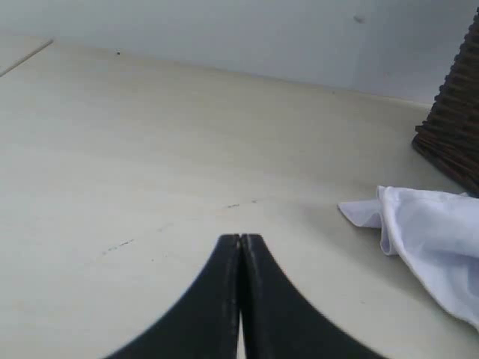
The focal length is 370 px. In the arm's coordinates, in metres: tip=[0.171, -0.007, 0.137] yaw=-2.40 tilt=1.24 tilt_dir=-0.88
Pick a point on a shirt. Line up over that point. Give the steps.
Shirt: at (426, 232)
Where the gripper would land: below the image
Error right in the image ≈ 0.190 m
Error up in the image ≈ 0.146 m
Image right, in the arm's axes = (cos(yaw), sin(yaw)) = (cos(-2.40), sin(-2.40)) = (-0.737, -0.675)
Image up, in the arm's axes = (-sin(yaw), cos(yaw)) = (0.675, -0.737)
Move = error right × image right + error up × image up = 0.190 × (-0.737, -0.675) + 0.146 × (0.675, -0.737) = (-0.041, -0.236) m
Target = tip + move = (0.171, -0.007) + (-0.041, -0.236) = (0.130, -0.243) m
Distance to move = √((-0.041)² + (-0.236)²) = 0.240 m
Lined up to begin with (within 0.02 m)? 0.240 ≥ 0.02, so no
